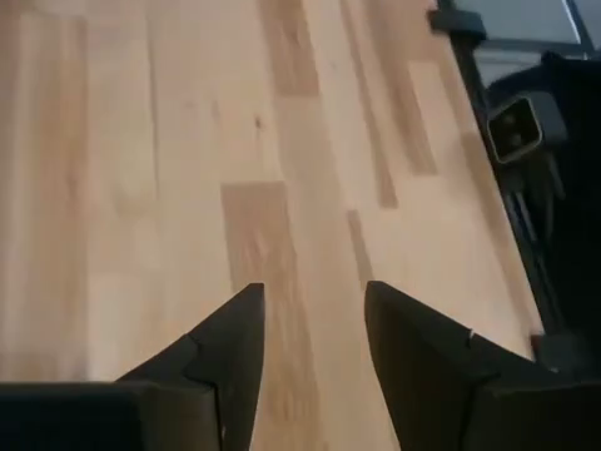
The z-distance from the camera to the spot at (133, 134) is 28.1 cm.
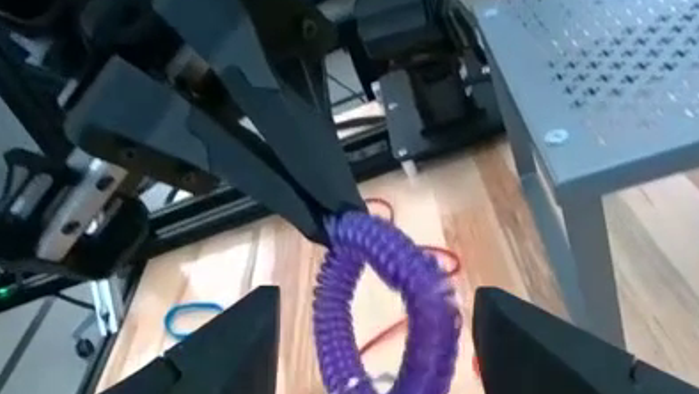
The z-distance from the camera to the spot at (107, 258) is 21.1 cm.
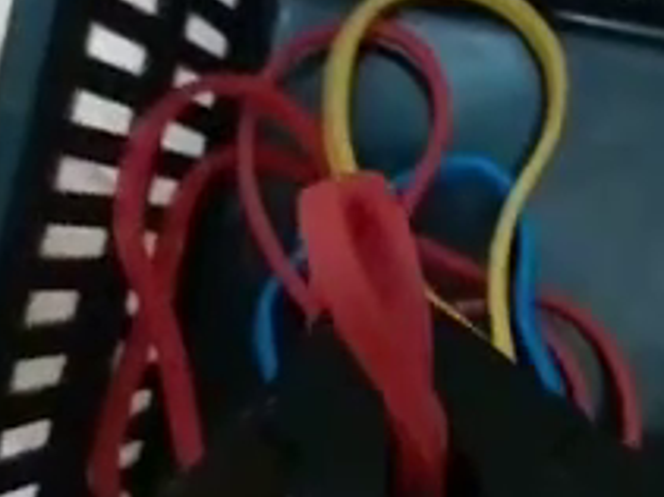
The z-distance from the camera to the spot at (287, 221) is 14.0 cm.
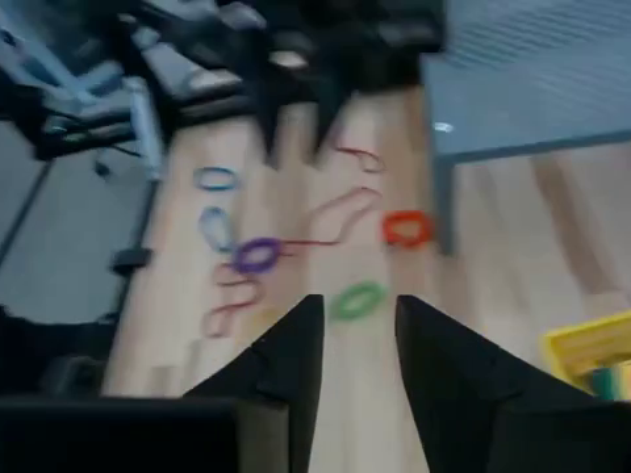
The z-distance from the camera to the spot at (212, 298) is 50.1 cm.
